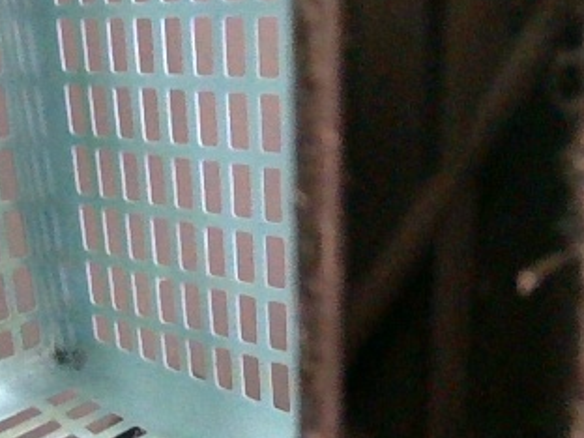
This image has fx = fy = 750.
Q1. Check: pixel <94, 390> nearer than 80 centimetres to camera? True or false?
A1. True

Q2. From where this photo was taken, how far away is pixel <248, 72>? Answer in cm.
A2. About 26.7 centimetres.

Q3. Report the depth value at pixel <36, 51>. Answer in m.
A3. Pixel <36, 51> sits about 0.324 metres away.

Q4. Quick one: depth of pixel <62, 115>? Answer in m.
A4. The camera is 0.326 metres from pixel <62, 115>.

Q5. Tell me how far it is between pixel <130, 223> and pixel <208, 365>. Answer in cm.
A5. I'd say 6.9 centimetres.

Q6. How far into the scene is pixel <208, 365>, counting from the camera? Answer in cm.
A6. Its depth is about 31.6 centimetres.

